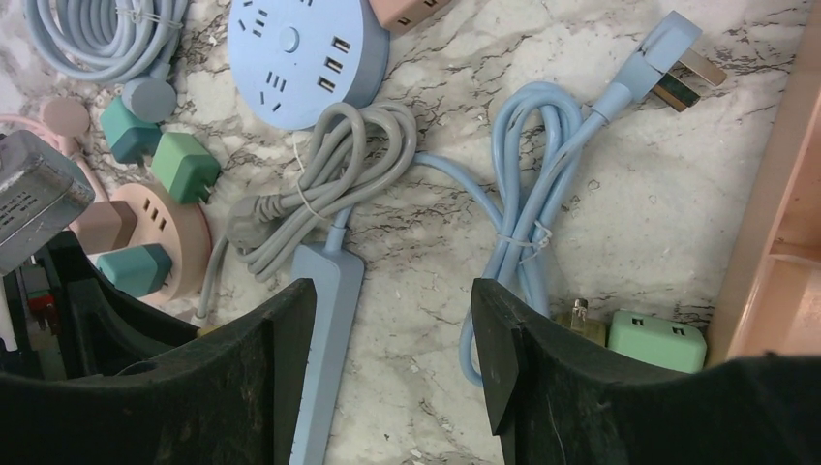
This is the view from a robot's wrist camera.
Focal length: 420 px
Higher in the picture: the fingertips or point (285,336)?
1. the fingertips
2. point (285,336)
1
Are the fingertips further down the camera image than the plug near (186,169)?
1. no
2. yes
2
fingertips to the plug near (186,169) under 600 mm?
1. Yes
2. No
1
